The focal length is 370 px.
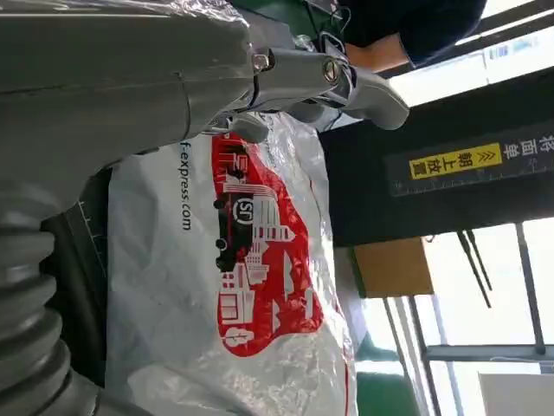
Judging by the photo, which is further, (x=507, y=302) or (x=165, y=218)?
(x=507, y=302)

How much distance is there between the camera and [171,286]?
204 mm

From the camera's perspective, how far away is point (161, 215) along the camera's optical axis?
209mm

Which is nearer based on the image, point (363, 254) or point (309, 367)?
point (309, 367)

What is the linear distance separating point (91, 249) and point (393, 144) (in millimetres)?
329

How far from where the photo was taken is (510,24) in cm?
230.2

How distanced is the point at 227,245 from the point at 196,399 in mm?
82

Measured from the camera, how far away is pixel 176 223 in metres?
0.211

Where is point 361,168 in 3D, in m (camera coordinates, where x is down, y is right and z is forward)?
(-0.048, 0.104, 0.447)

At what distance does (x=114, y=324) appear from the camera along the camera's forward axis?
0.203 meters

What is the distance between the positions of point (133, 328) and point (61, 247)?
55 mm

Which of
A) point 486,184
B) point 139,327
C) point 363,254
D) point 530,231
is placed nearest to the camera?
point 139,327

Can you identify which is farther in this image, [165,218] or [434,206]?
[434,206]

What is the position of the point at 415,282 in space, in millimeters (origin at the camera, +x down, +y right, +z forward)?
(126, 235, 608)

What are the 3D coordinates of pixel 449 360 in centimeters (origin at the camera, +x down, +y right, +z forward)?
(138.2, 155.7, 317.7)

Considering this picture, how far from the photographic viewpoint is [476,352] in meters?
3.044

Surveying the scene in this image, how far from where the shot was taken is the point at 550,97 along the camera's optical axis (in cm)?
33.4

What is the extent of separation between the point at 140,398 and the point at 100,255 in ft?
0.260

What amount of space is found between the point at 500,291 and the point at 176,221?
330.4 cm

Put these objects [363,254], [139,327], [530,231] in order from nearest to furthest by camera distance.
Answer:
[139,327]
[363,254]
[530,231]

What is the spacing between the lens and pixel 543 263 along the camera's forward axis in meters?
2.597

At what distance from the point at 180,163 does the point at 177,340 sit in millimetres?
97

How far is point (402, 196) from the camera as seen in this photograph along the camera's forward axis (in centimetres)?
42.8
